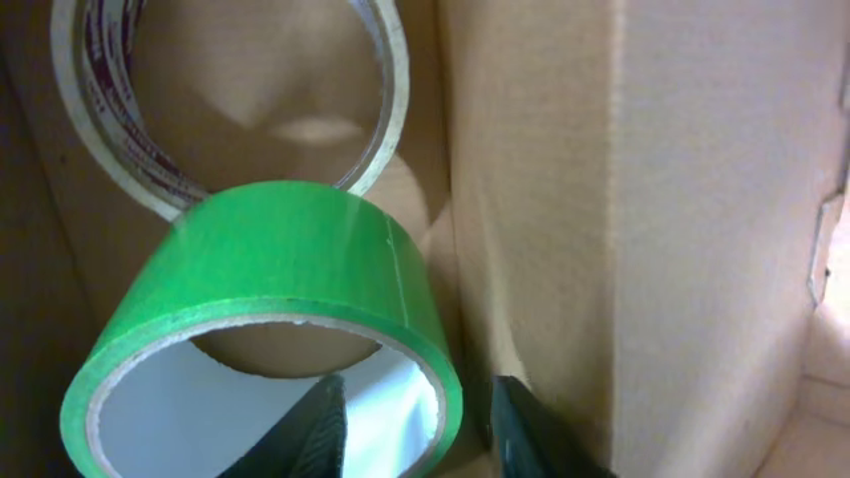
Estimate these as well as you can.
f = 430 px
Question: Say whether I should move up or down, in my camera's view, to point at the tape roll at pixel x=284, y=252.
Answer: In the picture, up.

Question: Which way to the tape roll at pixel x=284, y=252 from the tool tip, left or right?
Answer: Looks like left.

Question: How much more must the gripper move forward for its fingers to be level with the tape roll at pixel x=284, y=252 (millimetres)?
Answer: About 8 millimeters, forward only.

